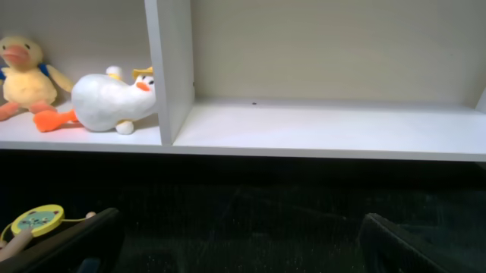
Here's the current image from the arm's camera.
> In the image from the wrist camera, what shift lines the gripper up on the rattle near (35, 221), in inches? Round it. Reply in plain English.
To aim the arm at the rattle near (35, 221), jog it 10 inches left and 6 inches down.
> How far does the rattle near (35, 221) lie from the point of view of this shot, in inches? Round it. Reply in plain English.
Measured from the camera, the rattle near (35, 221) is 11 inches away.
